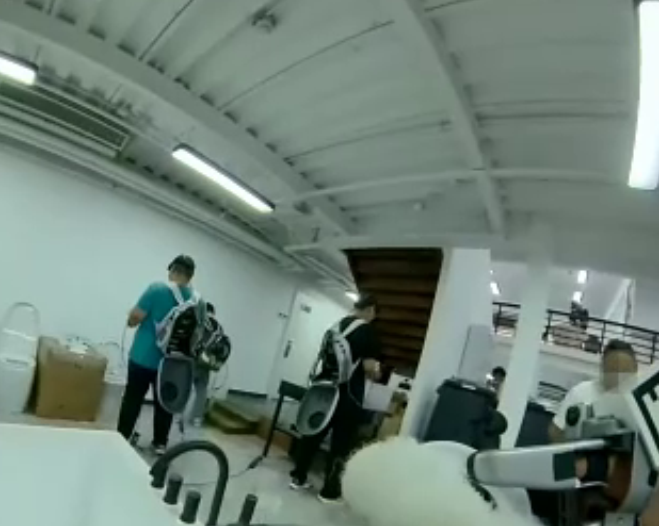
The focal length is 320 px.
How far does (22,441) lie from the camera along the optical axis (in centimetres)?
68.4

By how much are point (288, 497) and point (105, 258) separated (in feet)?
10.262

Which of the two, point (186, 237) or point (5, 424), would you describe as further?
point (186, 237)

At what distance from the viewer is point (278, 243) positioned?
488.5 centimetres

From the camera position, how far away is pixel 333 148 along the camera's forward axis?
294.6cm

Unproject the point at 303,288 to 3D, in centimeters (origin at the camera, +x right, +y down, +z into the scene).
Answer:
(-44.3, 44.1, 583.9)

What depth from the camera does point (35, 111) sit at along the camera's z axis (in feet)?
6.953

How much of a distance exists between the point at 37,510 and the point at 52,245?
2943 millimetres

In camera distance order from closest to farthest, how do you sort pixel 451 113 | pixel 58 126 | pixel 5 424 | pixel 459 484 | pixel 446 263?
pixel 459 484, pixel 5 424, pixel 451 113, pixel 58 126, pixel 446 263

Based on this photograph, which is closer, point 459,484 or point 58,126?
point 459,484

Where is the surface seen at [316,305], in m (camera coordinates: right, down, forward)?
(-0.226, 0.782, 6.139)

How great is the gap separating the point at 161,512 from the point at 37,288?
3.105 metres

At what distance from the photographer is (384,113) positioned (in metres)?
2.457

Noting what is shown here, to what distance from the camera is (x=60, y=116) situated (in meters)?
2.255

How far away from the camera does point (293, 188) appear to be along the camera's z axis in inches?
129.65

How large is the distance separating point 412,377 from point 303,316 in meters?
2.441

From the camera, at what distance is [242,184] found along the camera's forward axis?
3.093 m

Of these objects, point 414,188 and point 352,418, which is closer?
point 352,418

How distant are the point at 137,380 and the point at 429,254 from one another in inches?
141.49

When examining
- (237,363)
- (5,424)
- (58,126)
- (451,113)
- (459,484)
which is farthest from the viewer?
(237,363)

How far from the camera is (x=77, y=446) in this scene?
84.0 cm

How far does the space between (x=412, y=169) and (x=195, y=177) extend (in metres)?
2.383

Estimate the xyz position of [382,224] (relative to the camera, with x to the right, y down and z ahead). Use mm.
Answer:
(617, -451, 4010)
